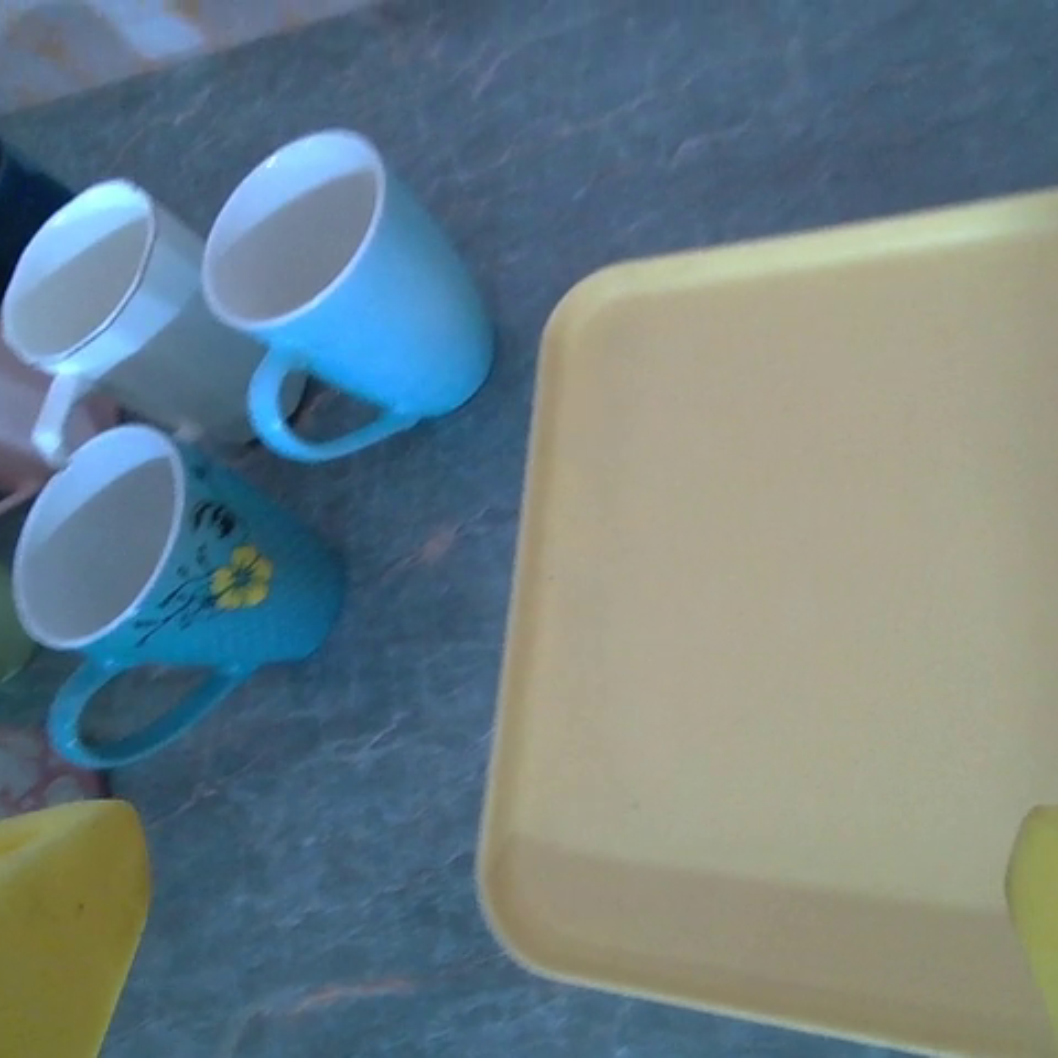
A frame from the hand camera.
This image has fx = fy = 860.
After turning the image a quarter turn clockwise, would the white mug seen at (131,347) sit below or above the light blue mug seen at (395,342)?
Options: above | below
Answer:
above
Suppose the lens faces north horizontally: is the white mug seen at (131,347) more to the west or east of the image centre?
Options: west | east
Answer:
west
